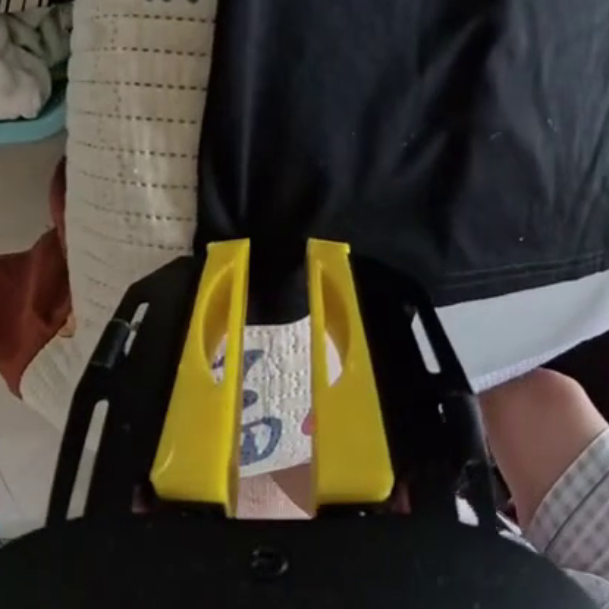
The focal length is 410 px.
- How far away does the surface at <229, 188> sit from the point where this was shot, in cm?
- About 16.4 cm.
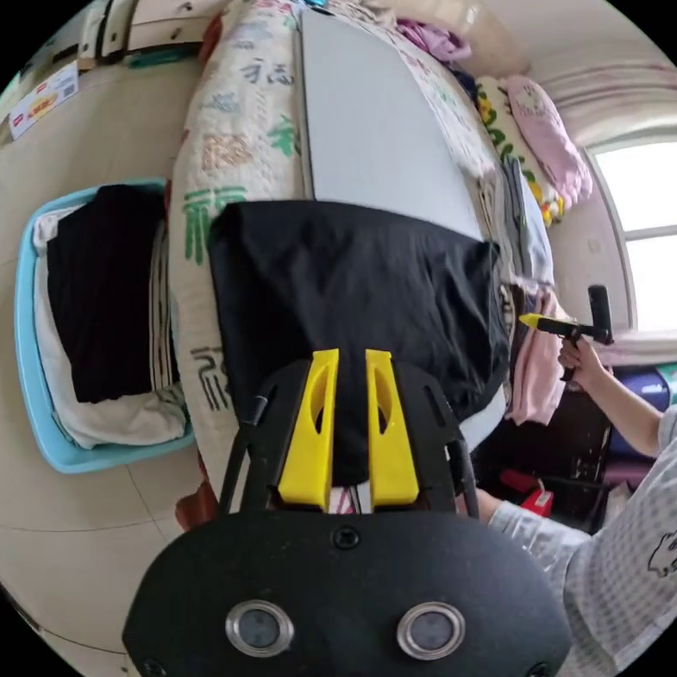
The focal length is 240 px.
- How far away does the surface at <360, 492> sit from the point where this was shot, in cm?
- About 30.7 cm.
